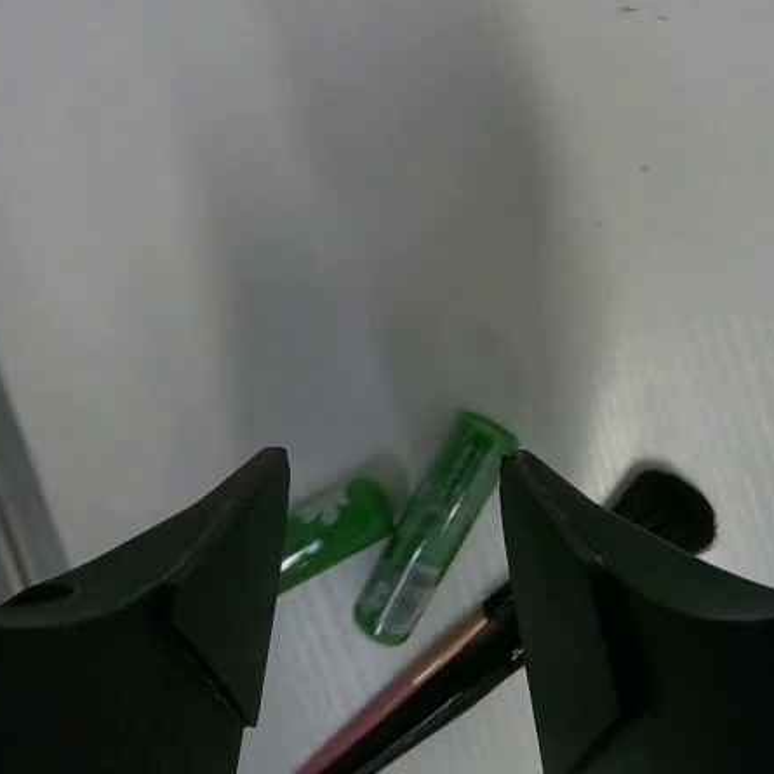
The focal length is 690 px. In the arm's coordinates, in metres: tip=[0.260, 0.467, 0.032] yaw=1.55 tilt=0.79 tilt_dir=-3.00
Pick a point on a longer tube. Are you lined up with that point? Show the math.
Longer tube: at (433, 526)
Going straight down, the gripper lands at: (420, 427)
Gap right in the picture ≈ 0.005 m
Gap up in the picture ≈ -0.025 m
Picture right, in the arm's axes = (cos(yaw), sin(yaw)) = (cos(1.55), sin(1.55)) = (0.021, 1.000)
Picture up, in the arm's axes = (-sin(yaw), cos(yaw)) = (-1.000, 0.021)
Move = gap right * picture right + gap up * picture up = 0.005 * (0.021, 1.000) + (-0.025) * (-1.000, 0.021) = (0.025, 0.004) m
Goal = tip + move = (0.260, 0.467) + (0.025, 0.004) = (0.285, 0.471) m
Length of the move = sqrt(0.025^2 + 0.004^2) = 0.025 m
Lined up (within 0.02 m)? 0.025 >= 0.02, so no
